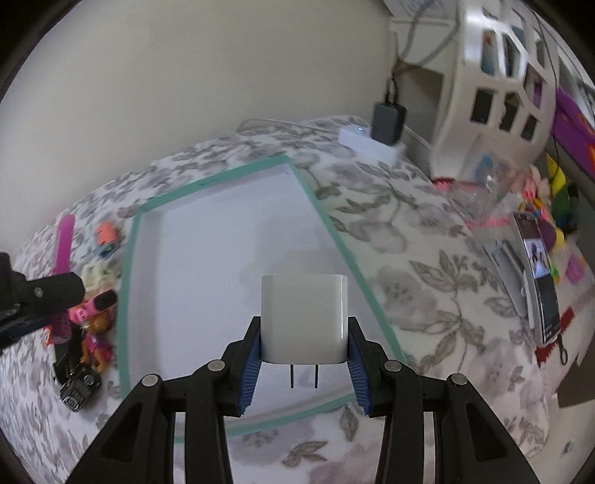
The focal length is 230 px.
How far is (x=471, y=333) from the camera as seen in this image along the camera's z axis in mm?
170

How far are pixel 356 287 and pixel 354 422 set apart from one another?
4.64 inches

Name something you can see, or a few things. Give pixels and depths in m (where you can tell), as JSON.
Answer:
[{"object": "highlighter", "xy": [64, 246]}, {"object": "power strip", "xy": [372, 143], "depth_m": 0.322}, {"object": "white plug charger", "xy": [304, 317], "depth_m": 0.100}, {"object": "white basket", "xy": [495, 86]}]

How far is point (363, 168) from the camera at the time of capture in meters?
0.319

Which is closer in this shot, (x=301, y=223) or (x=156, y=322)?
(x=156, y=322)

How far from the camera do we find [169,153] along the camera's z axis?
432mm

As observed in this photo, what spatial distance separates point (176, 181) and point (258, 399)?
35.8 cm

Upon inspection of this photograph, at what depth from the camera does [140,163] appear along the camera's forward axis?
0.419 metres

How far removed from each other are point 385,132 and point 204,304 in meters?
0.338

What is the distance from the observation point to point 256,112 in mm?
426

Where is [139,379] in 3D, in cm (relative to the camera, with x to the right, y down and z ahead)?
(-15.4, 11.1, 15.6)

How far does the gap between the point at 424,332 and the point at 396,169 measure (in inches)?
10.05

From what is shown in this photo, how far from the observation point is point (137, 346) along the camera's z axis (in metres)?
0.176

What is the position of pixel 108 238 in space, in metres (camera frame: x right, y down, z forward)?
(-0.288, -0.035, 0.250)

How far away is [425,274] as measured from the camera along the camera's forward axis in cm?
21.0

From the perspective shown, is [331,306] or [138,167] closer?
[331,306]

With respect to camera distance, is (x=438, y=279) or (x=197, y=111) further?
(x=197, y=111)

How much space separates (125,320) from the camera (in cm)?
17.4
